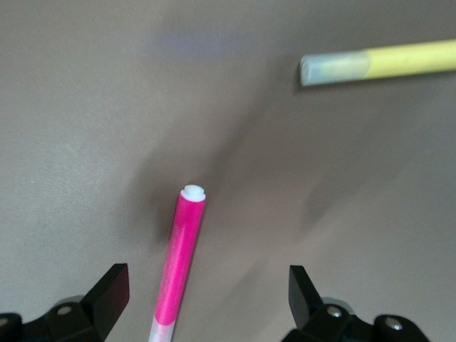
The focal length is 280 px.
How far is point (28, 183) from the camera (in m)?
0.161
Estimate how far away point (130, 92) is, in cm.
15.5
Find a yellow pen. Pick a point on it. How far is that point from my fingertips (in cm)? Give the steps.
Where the fingertips would meet: at (211, 272), depth ≈ 16.4 cm
Yellow pen: at (377, 63), depth ≈ 16.1 cm
Ahead = object depth - fingertip depth = 16.1 - 16.4 = -0.3 cm
Right of the fingertips ≈ 9.8 cm
Down from the fingertips ≈ -12.4 cm
Total distance = sqrt(ahead^2 + right^2 + down^2) = sqrt((-0.3)^2 + 9.8^2 + (-12.4)^2) = 15.8 cm
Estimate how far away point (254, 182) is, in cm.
17.9
